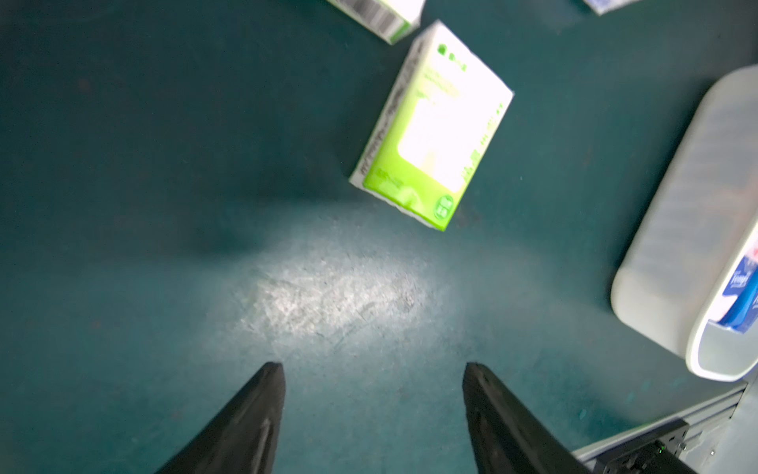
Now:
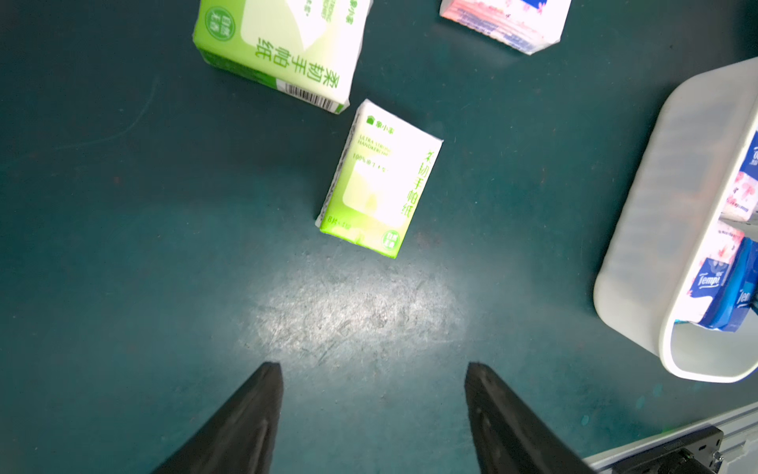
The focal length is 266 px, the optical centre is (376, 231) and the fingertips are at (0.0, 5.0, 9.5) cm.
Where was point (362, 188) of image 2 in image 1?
[422, 137]
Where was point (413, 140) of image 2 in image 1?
[485, 85]
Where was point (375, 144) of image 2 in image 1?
[444, 81]
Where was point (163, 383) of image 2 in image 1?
[138, 370]
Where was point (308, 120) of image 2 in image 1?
[353, 46]
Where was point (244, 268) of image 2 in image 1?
[256, 229]
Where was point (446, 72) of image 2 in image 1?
[512, 18]
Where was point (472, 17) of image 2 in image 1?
out of view
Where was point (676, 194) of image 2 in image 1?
[718, 189]
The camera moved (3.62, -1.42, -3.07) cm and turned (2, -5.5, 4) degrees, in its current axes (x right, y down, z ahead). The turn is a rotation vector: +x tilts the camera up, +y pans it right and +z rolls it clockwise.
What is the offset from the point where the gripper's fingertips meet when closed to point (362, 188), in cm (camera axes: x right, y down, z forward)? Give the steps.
Match in image 1: (422, 137)
Lens distortion: small
Without the rotation = (422, 137) rotated by (-2, 5.5, -4) degrees = (442, 142)
Shift in x = 442 - 362 = 80 px
Pixels from centre = 442 - 376 = 66 px
Depth = (focal length × move right - pixels from centre × move ahead) / shift = (266 × 3.62 - 66 × (-3.07)) / 80 = (962.92 - (-202.62)) / 80 = 1165.54 / 80 = 14.6 cm
Right of the camera ≈ -0.7 cm
Down from the camera ≈ -2.2 cm
Offset = (right, down, depth) - fingertips = (-0.7, -2.2, 14.6) - (0.0, 5.0, 9.5) = (-0.7, -7.2, 5.1) cm
Between the fingers? no
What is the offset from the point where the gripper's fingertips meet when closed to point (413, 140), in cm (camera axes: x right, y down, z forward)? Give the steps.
Match in image 1: (485, 85)
Lens distortion: small
Without the rotation = (485, 85) rotated by (-2, 5.5, -4) degrees = (503, 83)
Shift in x = 503 - 413 = 90 px
Pixels from centre = 503 - 376 = 127 px
Depth = (focal length × move right - pixels from centre × move ahead) / shift = (266 × 3.62 - 127 × (-3.07)) / 90 = (962.92 - (-389.89)) / 90 = 1352.81 / 90 = 15.0 cm
Right of the camera ≈ 2.1 cm
Down from the camera ≈ -4.8 cm
Offset = (right, down, depth) - fingertips = (2.1, -4.8, 15.0) - (0.0, 5.0, 9.5) = (2.1, -9.8, 5.5) cm
Between the fingers? no
